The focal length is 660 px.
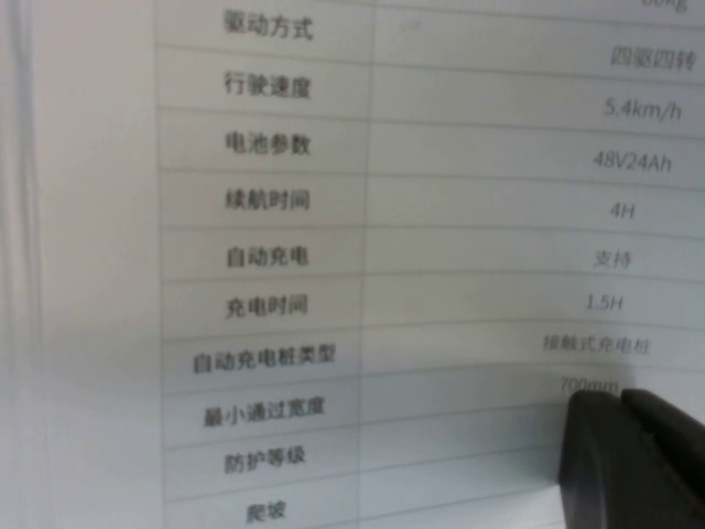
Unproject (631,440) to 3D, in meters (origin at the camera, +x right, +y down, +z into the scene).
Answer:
(0.039, 0.023, 0.092)

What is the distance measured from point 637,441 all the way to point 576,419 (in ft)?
0.050

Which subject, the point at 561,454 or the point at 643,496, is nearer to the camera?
the point at 643,496

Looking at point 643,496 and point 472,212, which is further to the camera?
point 472,212

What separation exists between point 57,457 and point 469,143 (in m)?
0.083

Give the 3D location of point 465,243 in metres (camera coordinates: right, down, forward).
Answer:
(0.019, -0.005, 0.111)

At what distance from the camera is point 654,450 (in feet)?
0.295

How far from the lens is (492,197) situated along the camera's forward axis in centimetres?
11.0

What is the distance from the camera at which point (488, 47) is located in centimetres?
10.6

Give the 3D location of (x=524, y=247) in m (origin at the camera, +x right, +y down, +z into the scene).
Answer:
(0.030, -0.004, 0.113)

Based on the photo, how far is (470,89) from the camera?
0.107m

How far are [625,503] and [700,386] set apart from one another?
0.173ft

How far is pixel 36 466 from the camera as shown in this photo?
0.106 metres

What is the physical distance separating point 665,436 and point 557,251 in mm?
34

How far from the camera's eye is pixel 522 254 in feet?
0.370

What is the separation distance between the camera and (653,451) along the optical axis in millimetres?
90

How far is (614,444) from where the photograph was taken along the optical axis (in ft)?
0.302

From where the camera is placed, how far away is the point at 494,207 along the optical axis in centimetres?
11.1
